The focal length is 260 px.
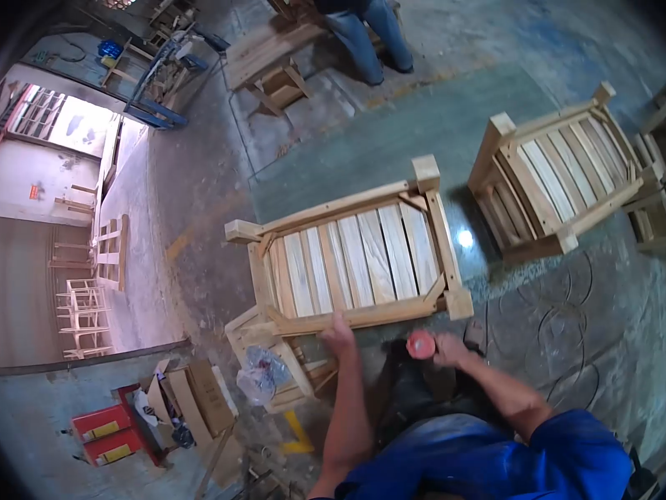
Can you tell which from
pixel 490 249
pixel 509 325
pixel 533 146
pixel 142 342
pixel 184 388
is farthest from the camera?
pixel 142 342

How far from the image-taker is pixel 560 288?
93.6 cm

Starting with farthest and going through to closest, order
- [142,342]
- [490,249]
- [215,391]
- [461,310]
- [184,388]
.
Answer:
1. [142,342]
2. [215,391]
3. [184,388]
4. [490,249]
5. [461,310]

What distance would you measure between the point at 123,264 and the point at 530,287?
12.394ft

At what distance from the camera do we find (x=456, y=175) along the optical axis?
2.675 feet

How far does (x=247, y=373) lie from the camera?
3.027 feet

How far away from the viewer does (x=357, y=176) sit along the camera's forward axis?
0.944 m

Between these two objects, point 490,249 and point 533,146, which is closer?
point 533,146

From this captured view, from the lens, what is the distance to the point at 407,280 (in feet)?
1.775

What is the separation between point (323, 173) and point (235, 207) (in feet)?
3.224

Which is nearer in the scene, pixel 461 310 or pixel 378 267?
pixel 461 310

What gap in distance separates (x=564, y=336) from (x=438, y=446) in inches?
50.72

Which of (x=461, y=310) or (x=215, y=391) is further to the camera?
(x=215, y=391)

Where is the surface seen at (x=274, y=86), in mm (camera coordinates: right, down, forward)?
(-434, -1173, 1534)

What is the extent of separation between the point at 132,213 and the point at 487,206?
331.8 centimetres

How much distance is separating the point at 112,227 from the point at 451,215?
3.787m

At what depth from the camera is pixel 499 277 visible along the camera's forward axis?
73.2 centimetres

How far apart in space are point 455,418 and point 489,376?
132 mm

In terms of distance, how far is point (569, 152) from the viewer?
39.6 centimetres

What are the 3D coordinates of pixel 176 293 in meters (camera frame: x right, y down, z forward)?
(-1.336, 0.355, 1.861)

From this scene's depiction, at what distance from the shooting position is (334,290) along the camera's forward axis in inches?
23.55

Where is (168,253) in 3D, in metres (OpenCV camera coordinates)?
(-1.476, 0.015, 1.947)

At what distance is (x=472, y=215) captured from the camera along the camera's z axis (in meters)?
0.782
